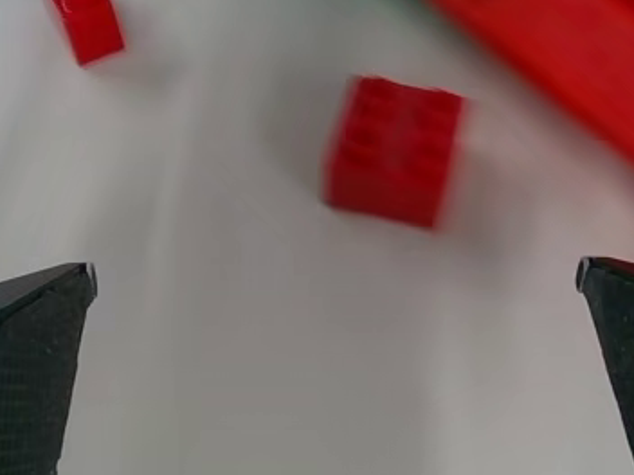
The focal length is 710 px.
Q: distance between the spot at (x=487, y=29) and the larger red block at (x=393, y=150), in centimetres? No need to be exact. Approximately 4 centimetres.
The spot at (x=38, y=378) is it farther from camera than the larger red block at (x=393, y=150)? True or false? false
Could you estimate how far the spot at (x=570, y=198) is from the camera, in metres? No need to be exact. 0.20 metres from the camera.
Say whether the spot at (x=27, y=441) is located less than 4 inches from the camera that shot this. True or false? true
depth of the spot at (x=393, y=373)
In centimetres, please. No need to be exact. That's 17 centimetres.
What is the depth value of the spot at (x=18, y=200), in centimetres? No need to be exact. About 20 centimetres from the camera.
